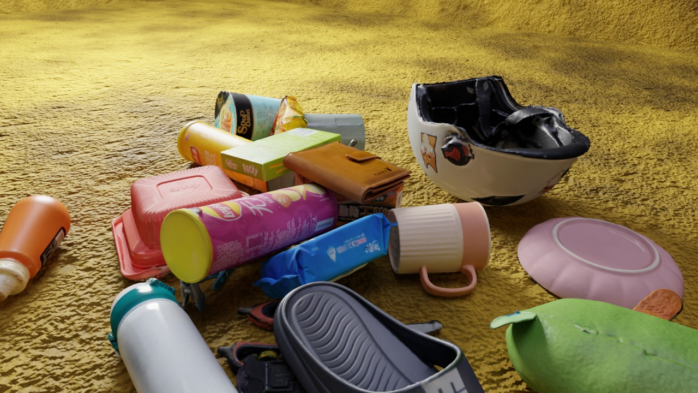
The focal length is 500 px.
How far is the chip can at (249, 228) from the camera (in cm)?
55.5
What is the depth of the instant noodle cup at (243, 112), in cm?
92.5
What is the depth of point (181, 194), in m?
0.59
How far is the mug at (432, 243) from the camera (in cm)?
59.3
